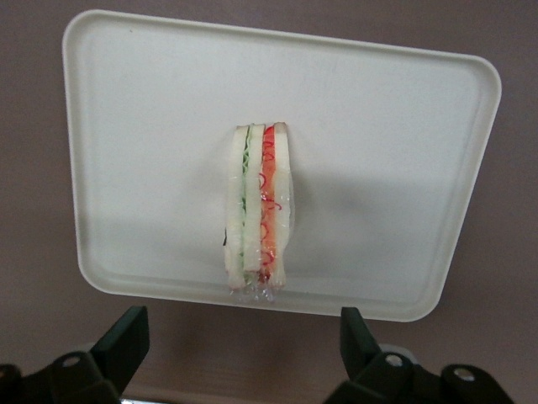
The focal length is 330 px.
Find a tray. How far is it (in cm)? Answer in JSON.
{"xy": [389, 122], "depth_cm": 29.7}
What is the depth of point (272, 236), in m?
0.261
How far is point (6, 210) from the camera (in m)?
0.329
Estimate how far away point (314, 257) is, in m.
0.340
